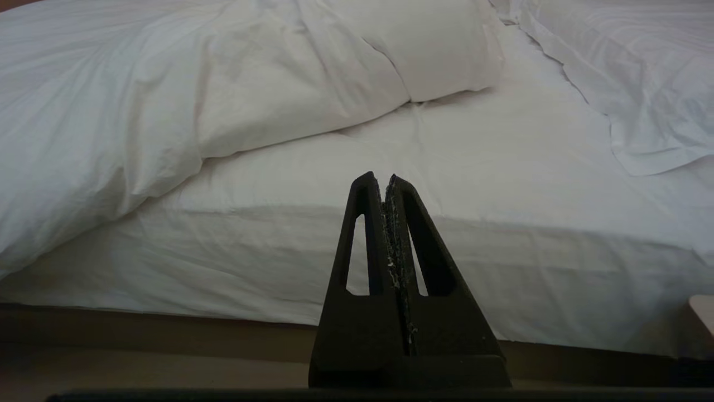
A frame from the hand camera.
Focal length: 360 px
pixel (86, 285) further from lens than the bare sheet at (490, 183)
(Y/N) -> Y
Taking depth into account, what's the distance between the bare sheet at (490, 183) and pixel (448, 19) in millimeters? -> 259 mm
Check whether the distance from the camera to pixel (41, 195) exceeds 800 mm. (Y/N) -> N
From where this photo was taken, how far away is pixel (398, 28) in millimeters? -> 517 mm
Determine whether pixel (448, 19) or pixel (656, 217) is closer to the camera. -> pixel (656, 217)
Pixel (655, 192): less than 300 mm from camera? (Y/N) -> N
the camera and pixel (637, 224) more than 170 mm apart? (Y/N) -> Y
If you measured straight from pixel (41, 195) to pixel (655, 192) with a ruler, what would you get in millimeters? -> 764 mm
